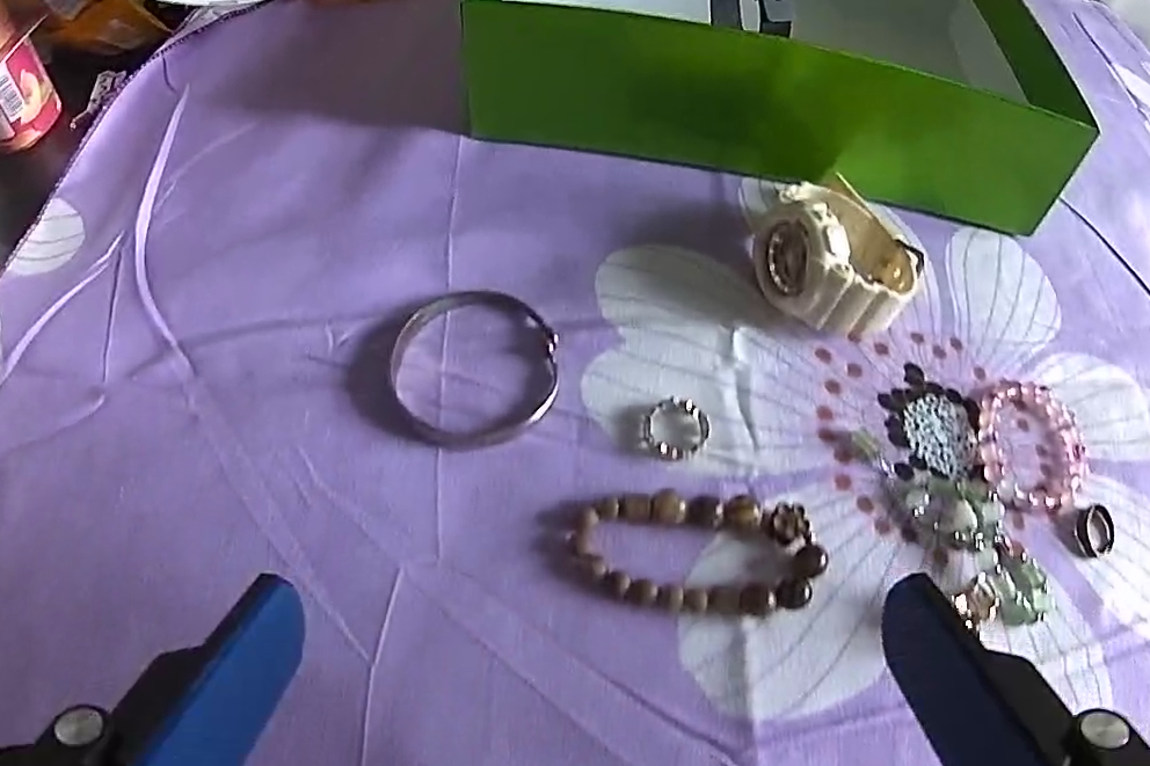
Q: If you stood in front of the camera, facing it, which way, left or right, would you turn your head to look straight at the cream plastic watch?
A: Left.
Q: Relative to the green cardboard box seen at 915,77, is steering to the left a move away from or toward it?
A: Away from.
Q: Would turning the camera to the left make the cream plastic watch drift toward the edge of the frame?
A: Yes.
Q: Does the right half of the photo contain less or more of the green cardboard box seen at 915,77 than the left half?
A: More.
